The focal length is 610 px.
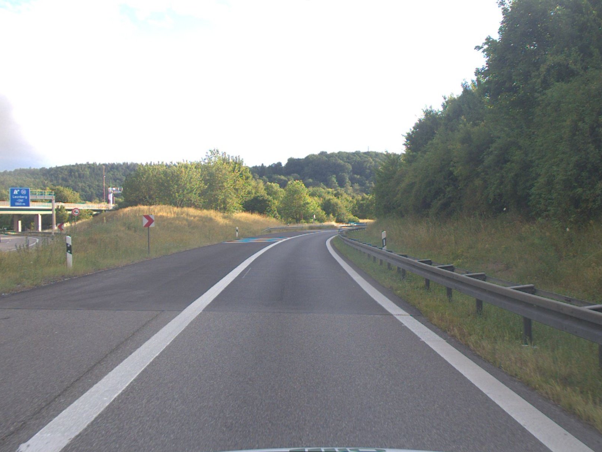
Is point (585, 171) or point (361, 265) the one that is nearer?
point (585, 171)

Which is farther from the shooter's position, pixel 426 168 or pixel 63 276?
pixel 426 168

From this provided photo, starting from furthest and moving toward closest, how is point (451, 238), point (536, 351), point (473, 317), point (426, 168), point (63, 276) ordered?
point (426, 168), point (451, 238), point (63, 276), point (473, 317), point (536, 351)

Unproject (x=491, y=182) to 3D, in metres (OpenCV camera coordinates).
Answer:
(6.71, -1.45, 21.34)

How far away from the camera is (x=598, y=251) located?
13365mm

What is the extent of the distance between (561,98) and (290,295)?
417 inches

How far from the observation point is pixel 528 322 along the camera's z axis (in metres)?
9.16

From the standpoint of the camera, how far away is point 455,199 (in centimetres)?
3088

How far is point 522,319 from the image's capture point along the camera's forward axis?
28.8 feet

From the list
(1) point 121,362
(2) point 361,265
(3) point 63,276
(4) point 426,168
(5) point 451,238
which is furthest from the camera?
(4) point 426,168

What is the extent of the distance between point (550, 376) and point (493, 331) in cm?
256

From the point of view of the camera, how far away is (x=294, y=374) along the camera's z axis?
6.26 meters

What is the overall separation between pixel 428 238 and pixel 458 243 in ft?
13.6

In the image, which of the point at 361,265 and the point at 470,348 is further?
the point at 361,265

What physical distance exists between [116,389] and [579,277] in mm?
10914

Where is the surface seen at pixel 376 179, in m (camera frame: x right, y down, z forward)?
(7.51, -4.37, 60.05)

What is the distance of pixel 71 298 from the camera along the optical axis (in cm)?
1211

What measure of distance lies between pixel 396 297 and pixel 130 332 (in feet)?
20.5

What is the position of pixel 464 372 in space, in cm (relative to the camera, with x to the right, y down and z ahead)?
(172, 147, 638)

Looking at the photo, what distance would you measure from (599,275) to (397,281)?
198 inches

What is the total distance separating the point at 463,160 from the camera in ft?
81.6

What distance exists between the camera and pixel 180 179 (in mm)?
72902

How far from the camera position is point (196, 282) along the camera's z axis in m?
15.4
